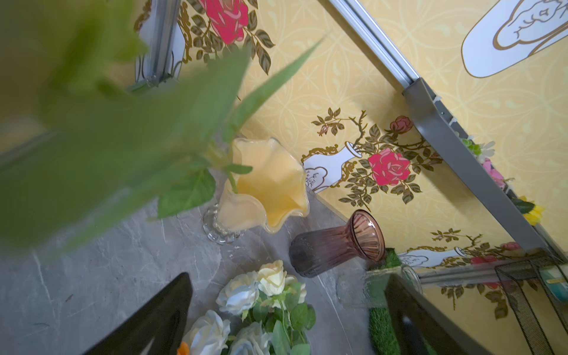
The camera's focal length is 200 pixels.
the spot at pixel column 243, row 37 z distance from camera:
45.5 cm
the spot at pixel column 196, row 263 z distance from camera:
39.0 cm
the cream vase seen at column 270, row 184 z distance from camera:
36.8 cm
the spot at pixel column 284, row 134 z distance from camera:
59.7 cm
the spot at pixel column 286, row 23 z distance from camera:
41.5 cm
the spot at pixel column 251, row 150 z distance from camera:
31.4 cm
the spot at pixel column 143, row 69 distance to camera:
51.4 cm
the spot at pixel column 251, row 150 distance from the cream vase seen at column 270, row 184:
8.1 cm
